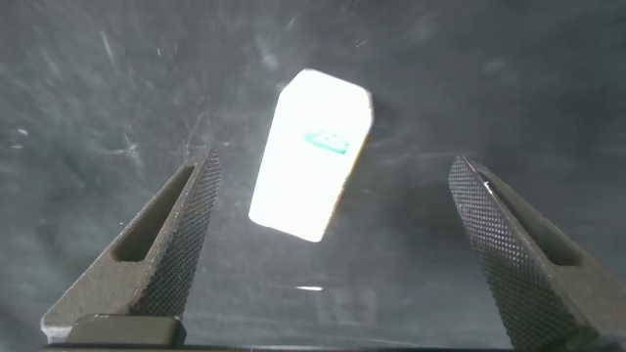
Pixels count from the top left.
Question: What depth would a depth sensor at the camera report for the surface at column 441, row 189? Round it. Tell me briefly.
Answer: The surface at column 441, row 189 is at a depth of 19 cm.

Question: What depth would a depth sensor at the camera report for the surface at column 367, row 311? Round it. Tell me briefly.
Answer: The surface at column 367, row 311 is at a depth of 26 cm.

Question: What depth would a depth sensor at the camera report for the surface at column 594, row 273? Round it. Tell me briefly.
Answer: The surface at column 594, row 273 is at a depth of 8 cm.

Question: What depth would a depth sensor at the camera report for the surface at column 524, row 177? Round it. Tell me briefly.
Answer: The surface at column 524, row 177 is at a depth of 18 cm.

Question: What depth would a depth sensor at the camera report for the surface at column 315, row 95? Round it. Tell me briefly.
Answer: The surface at column 315, row 95 is at a depth of 15 cm.

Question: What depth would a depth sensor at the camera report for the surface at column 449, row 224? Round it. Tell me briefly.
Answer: The surface at column 449, row 224 is at a depth of 21 cm.

